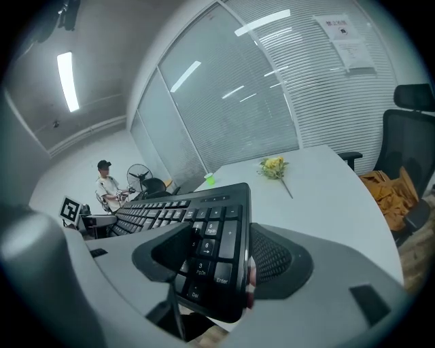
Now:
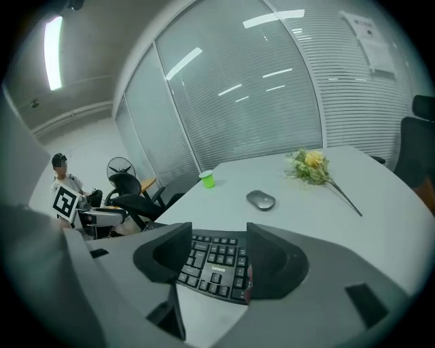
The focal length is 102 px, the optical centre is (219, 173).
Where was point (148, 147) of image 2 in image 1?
[163, 153]
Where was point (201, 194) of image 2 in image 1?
[205, 188]
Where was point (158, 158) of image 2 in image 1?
[172, 163]
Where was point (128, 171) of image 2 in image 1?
[146, 176]
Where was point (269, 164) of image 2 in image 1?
[252, 165]
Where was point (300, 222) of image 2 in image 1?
[251, 199]
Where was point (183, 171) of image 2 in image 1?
[193, 173]
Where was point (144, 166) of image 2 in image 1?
[160, 171]
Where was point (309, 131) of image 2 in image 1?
[286, 136]
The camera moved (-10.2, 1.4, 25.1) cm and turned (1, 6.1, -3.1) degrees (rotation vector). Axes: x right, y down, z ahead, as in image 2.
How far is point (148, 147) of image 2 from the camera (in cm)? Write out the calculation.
Same point in image 1: (163, 153)
Lens distortion: too large to triangulate
Estimated depth ≈ 134.1 cm
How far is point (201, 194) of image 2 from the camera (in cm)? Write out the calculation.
Same point in image 1: (205, 188)
Lens distortion: small
With the camera's turn undone = (205, 188) rotated by (-1, -6.1, 3.1) degrees = (193, 189)
Disparity in x = 193 - 201 = -8 px, too small to triangulate
Estimated depth ≈ 47.9 cm
